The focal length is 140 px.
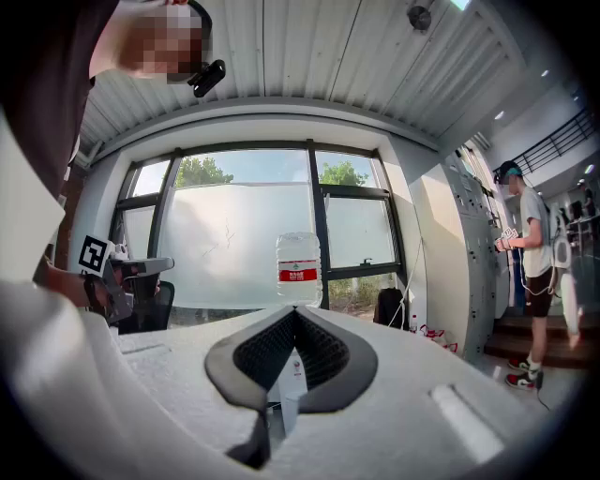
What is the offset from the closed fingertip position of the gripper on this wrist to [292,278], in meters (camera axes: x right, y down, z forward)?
(-0.018, 0.144, 0.561)

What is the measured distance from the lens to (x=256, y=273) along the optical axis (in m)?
1.215

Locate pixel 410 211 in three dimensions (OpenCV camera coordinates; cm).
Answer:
(113.1, -27.0, 120.6)

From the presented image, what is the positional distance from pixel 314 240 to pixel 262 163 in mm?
1201

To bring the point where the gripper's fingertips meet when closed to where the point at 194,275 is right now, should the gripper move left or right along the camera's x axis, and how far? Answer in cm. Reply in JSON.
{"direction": "left", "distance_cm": 97.1}

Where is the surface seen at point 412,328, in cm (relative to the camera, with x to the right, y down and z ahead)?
(102.6, 81.8, 94.5)

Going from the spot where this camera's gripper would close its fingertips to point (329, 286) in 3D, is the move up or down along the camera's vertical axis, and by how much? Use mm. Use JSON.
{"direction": "down", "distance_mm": 403}

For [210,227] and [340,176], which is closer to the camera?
[210,227]

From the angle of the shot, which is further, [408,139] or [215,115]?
[408,139]

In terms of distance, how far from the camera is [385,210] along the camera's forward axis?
144.7cm

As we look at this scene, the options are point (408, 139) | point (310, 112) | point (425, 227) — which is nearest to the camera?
point (425, 227)

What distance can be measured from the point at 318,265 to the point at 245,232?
836 mm

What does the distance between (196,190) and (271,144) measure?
99.8cm

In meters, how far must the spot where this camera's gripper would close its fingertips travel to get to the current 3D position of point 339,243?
1.266

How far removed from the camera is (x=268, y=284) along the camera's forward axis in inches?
47.46

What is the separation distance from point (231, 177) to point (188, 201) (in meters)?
0.525

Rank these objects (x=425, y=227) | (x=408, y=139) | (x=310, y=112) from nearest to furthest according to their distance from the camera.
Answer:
1. (x=425, y=227)
2. (x=310, y=112)
3. (x=408, y=139)

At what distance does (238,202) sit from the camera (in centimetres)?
132.6

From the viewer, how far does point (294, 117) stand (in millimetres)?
1227

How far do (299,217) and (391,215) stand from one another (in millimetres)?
1035

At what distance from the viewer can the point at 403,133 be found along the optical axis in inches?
53.68

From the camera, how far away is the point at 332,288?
4.199 ft

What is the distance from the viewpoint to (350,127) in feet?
4.275

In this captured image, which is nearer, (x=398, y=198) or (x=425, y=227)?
(x=425, y=227)

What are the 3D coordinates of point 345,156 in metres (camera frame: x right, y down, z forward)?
(0.603, -1.049, 1.619)

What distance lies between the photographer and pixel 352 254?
130.1 cm

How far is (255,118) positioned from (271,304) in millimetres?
1826
